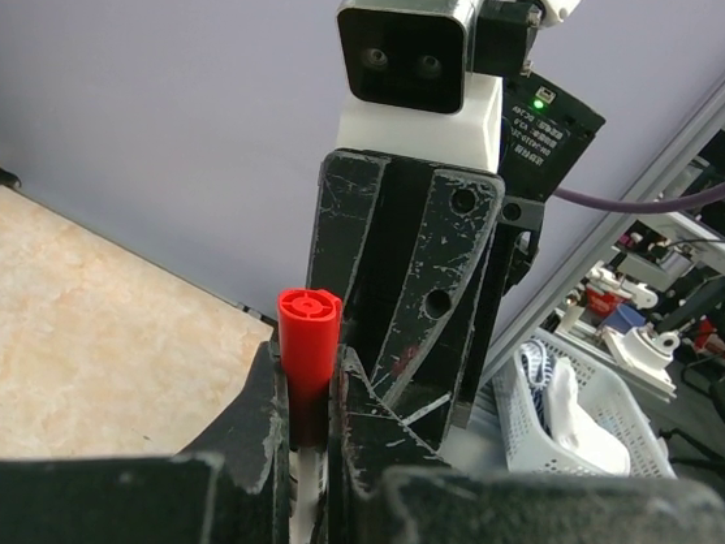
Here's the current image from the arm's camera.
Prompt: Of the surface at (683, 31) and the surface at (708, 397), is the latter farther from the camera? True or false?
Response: True.

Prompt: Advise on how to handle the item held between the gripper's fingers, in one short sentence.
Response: Grip it gently but firmly around its sides so it stays upright and doesn't slip.

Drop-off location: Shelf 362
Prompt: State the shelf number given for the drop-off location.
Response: Shelf 362

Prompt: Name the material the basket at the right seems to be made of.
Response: White plastic

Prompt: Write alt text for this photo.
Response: A robot gripper holds a pen-like object upright by its red cap, facing another scuffed black gripper.

